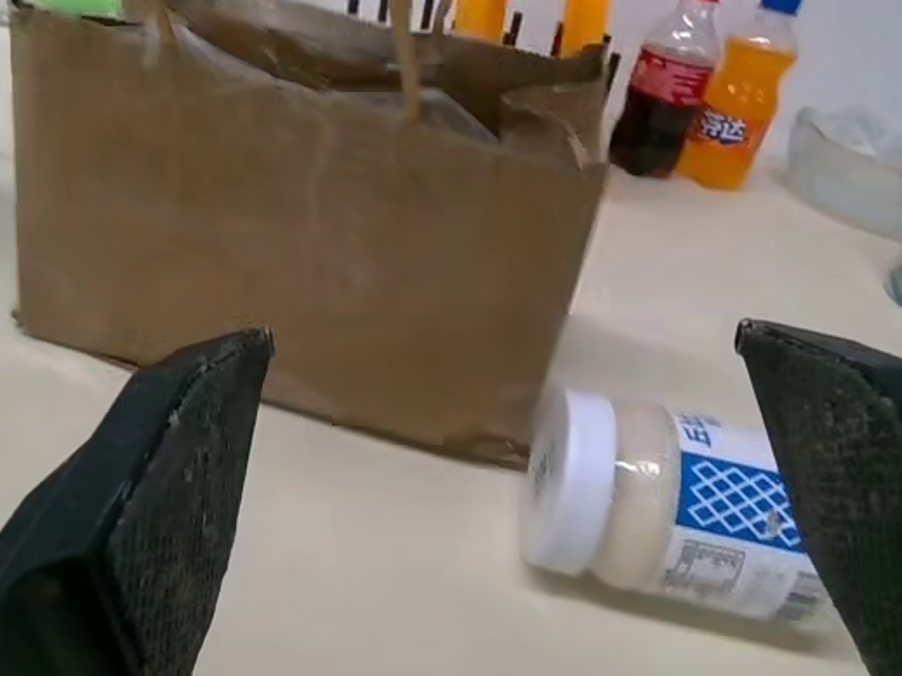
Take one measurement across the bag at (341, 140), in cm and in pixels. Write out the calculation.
Actual size ~ 19.4 cm
Edge pixels: (13, 46), (595, 213)
Apparent size = sqrt((595 - 13)**2 + (213 - 46)**2) = 605 px
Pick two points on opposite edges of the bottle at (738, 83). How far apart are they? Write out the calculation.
Actual size ~ 5.4 cm
Edge pixels: (714, 74), (777, 99)
Apparent size = sqrt((777 - 714)**2 + (99 - 74)**2) = 68 px
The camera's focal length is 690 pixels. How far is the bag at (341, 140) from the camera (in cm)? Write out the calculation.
Distance from the camera = focal length * actual size / apparent size = 690 * 19.4 / 605 = 22.1 cm
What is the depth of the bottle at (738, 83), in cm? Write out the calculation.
Distance from the camera = focal length * actual size / apparent size = 690 * 5.4 / 68 = 54.8 cm
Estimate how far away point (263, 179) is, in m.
0.224
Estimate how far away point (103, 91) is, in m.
0.220
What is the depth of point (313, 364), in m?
0.252
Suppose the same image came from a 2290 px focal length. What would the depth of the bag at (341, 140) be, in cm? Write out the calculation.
Distance from the camera = focal length * actual size / apparent size = 2290 * 19.4 / 605 = 73.4 cm
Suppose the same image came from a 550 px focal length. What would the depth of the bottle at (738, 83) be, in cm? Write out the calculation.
Distance from the camera = focal length * actual size / apparent size = 550 * 5.4 / 68 = 43.7 cm
